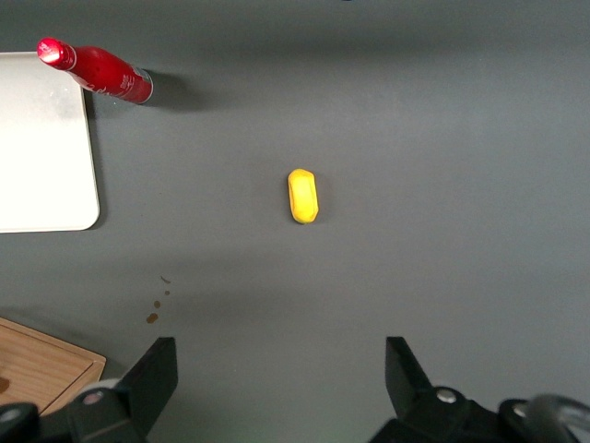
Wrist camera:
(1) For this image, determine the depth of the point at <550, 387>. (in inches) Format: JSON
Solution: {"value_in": 25.0}
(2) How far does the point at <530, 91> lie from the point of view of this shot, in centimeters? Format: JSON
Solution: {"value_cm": 54.3}
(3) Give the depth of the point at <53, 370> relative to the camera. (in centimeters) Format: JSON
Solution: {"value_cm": 53.9}
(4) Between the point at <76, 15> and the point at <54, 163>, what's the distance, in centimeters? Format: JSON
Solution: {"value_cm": 22.2}
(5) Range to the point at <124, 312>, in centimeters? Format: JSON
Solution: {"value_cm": 59.7}
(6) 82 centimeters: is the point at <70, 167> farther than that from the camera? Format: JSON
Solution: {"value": false}
